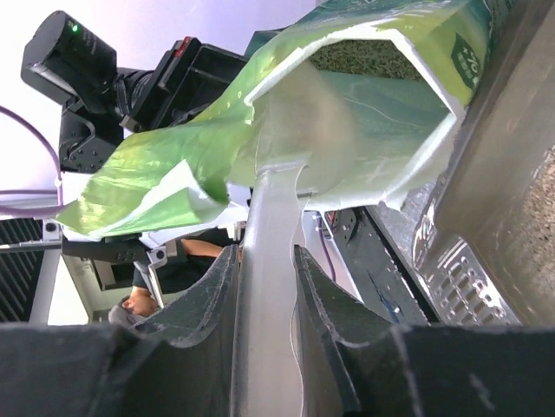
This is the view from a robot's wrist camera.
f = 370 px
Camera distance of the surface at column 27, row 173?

83.0 cm.

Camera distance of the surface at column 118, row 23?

67.0 cm.

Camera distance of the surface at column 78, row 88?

32.9 cm.

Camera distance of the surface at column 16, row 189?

85.3 cm.

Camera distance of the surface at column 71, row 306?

515.7 cm.

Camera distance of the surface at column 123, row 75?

35.4 cm.

